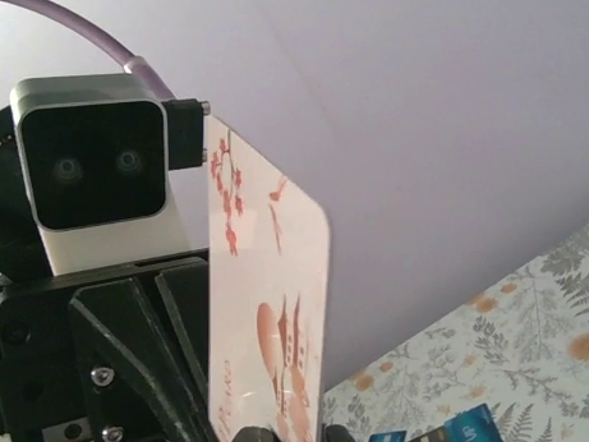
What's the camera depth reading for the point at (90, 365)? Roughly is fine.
From where the picture was taken, the point at (90, 365) is about 17 centimeters away.
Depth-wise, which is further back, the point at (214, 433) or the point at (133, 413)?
Of the point at (214, 433) and the point at (133, 413), the more distant from the viewpoint is the point at (133, 413).
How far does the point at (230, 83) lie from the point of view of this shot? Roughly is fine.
The camera's distance to the point at (230, 83) comes out to 72 centimeters.
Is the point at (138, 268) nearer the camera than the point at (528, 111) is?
Yes
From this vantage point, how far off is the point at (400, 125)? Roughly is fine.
The point at (400, 125) has a depth from the camera of 76 centimeters.
